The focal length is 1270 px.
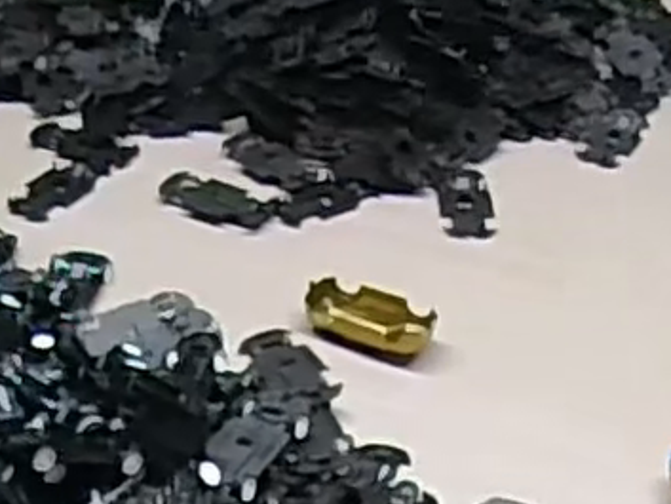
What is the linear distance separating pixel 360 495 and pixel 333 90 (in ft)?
1.024

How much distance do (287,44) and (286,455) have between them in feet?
1.018

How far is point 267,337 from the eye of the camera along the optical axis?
0.600 m

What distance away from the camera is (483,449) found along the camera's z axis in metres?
0.550

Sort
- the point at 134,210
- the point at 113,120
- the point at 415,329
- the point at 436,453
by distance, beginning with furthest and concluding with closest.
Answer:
the point at 113,120 > the point at 134,210 > the point at 415,329 > the point at 436,453

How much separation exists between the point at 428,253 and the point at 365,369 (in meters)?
0.109

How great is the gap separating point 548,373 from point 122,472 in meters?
0.210

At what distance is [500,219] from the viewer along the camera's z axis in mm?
697

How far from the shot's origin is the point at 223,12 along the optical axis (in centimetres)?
79.4

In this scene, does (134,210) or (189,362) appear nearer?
(189,362)

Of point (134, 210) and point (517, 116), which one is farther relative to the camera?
point (517, 116)

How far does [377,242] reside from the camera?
0.679 m

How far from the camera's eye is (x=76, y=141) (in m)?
0.745

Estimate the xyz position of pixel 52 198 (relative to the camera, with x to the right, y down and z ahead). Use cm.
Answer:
(-15.6, -2.9, 69.6)

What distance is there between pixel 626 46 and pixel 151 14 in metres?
0.312

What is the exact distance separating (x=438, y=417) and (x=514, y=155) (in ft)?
0.778

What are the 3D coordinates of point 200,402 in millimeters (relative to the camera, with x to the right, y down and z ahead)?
(-57, 64, 539)

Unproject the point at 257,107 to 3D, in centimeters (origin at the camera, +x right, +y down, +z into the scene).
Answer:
(-4.6, -8.6, 75.2)

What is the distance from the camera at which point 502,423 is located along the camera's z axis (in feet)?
1.854

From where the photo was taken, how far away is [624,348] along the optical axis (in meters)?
0.611

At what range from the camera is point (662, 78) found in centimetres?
82.1

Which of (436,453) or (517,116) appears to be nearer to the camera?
(436,453)

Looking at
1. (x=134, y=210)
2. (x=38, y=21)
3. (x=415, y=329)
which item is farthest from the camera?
(x=38, y=21)
